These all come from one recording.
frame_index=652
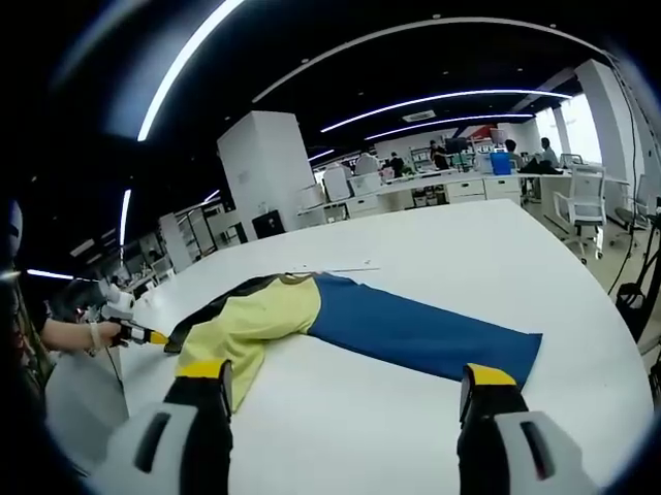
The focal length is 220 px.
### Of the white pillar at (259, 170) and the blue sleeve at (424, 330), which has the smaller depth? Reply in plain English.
Comparing the white pillar at (259, 170) with the blue sleeve at (424, 330), the nearer to the camera is the blue sleeve.

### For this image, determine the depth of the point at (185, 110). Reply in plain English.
In camera coordinates, the point at (185, 110) has a depth of 1.69 meters.

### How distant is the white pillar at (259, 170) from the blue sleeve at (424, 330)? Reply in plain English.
As the crow flies, the blue sleeve at (424, 330) to the white pillar at (259, 170) is 3.05 meters.

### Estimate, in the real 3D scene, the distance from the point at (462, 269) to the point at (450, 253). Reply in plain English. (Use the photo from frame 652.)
Straight-line distance, the point at (462, 269) to the point at (450, 253): 0.08 meters.

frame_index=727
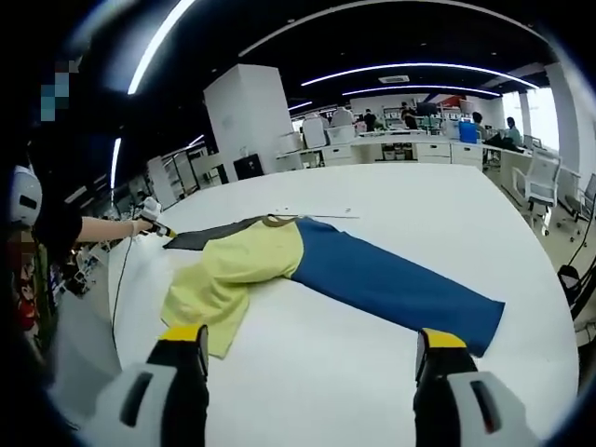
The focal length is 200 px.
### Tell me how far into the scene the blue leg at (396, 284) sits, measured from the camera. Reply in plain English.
The camera is separated from the blue leg at (396, 284) by 0.25 meters.

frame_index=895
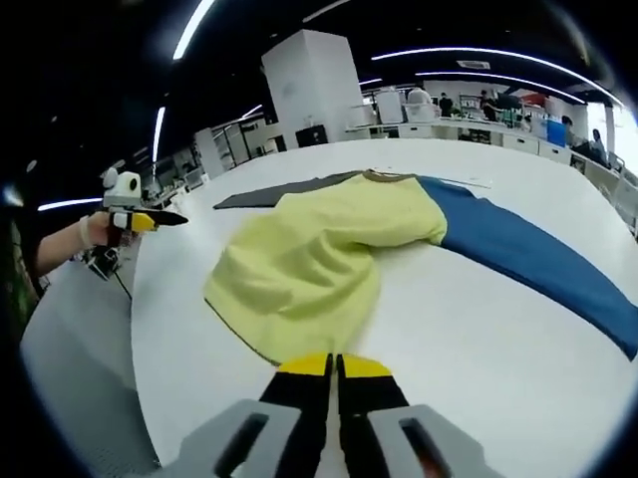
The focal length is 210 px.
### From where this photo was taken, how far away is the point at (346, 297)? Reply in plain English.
The camera depth at the point at (346, 297) is 0.17 meters.

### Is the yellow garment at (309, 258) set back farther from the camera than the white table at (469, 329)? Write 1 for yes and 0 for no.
1

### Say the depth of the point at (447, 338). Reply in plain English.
As far as I can tell, the point at (447, 338) is 0.12 meters from the camera.

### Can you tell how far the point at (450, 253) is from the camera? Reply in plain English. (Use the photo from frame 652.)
The z-distance from the camera to the point at (450, 253) is 0.44 meters.

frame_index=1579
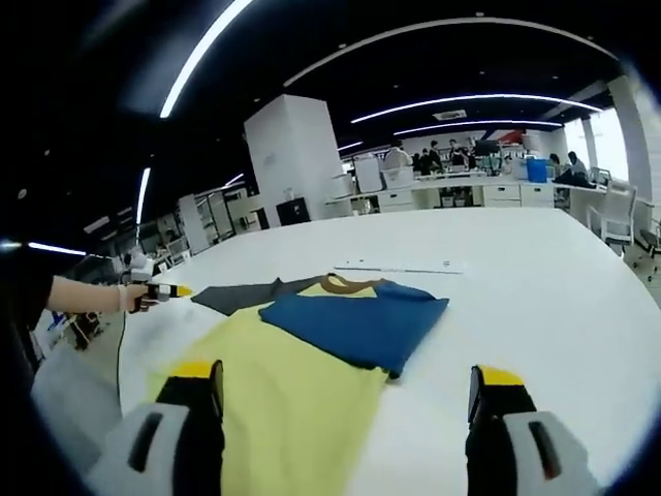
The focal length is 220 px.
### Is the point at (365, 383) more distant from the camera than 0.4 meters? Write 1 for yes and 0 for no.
0

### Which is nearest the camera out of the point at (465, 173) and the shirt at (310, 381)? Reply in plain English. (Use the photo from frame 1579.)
Of the point at (465, 173) and the shirt at (310, 381), the shallower in depth is the shirt at (310, 381).

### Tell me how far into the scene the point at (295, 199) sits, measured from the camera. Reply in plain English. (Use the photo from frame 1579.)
From where the picture was taken, the point at (295, 199) is about 2.66 meters away.

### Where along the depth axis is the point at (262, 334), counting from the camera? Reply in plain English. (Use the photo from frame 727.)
From the lens, the point at (262, 334) is about 0.23 meters away.

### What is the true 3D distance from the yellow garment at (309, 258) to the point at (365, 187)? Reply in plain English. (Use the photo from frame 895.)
Measured in 3D, the distance from the yellow garment at (309, 258) to the point at (365, 187) is 0.23 meters.

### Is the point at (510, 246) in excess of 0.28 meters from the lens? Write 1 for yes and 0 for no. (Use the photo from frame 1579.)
1

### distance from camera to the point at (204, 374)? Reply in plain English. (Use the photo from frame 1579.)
The point at (204, 374) is at a depth of 0.07 meters.

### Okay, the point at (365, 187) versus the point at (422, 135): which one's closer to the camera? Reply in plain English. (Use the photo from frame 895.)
The nearer to the camera, of the point at (365, 187) and the point at (422, 135), is the point at (365, 187).

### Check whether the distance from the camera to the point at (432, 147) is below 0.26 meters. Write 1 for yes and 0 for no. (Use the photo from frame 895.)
0

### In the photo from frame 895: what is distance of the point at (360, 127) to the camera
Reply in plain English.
The camera's distance to the point at (360, 127) comes out to 2.18 meters.

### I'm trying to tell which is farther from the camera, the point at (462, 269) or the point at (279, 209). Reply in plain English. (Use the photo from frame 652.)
Checking the point at (462, 269) against the point at (279, 209), the farther from the camera turns out to be the point at (279, 209).

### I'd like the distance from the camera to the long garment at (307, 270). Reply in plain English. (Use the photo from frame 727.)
The long garment at (307, 270) lies at roughly 0.32 meters from the camera.

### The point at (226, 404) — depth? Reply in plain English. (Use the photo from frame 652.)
The camera depth at the point at (226, 404) is 0.07 meters.

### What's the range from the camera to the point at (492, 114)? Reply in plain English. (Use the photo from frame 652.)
The depth of the point at (492, 114) is 3.85 meters.

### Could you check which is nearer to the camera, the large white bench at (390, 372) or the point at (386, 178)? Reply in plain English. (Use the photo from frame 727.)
Looking at the large white bench at (390, 372) and the point at (386, 178), what sits nearer the lens is the large white bench at (390, 372).

